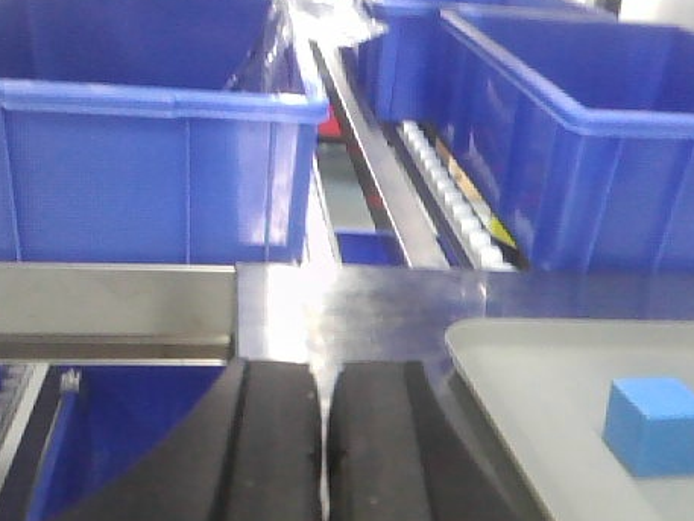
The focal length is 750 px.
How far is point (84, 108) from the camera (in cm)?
54.5
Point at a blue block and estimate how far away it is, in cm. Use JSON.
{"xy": [658, 421], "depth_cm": 35.5}
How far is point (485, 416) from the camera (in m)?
0.416
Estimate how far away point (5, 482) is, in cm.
121.9
